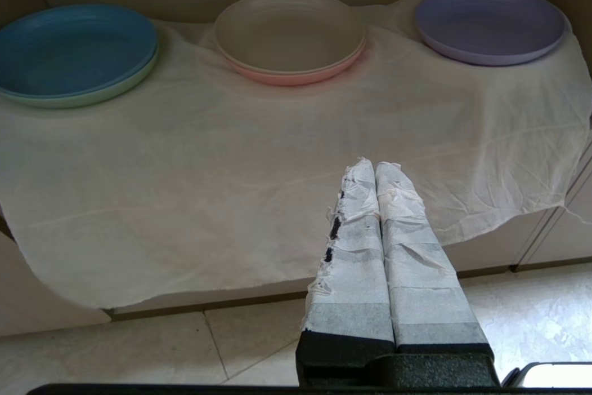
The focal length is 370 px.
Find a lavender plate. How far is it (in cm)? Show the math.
Location: (490, 25)
Edge pixels: (416, 27), (568, 27)
Size in the image = 568 - 416 = 152 px
True size ~ 19.8 cm
Distance from the camera = focal length * true size / size in the image = 370 * 19.8 / 152 = 48.2 cm
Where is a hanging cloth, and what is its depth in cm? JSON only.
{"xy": [264, 174], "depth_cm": 41.9}
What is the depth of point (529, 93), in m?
0.46
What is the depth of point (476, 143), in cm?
45.9
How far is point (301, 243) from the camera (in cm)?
44.4
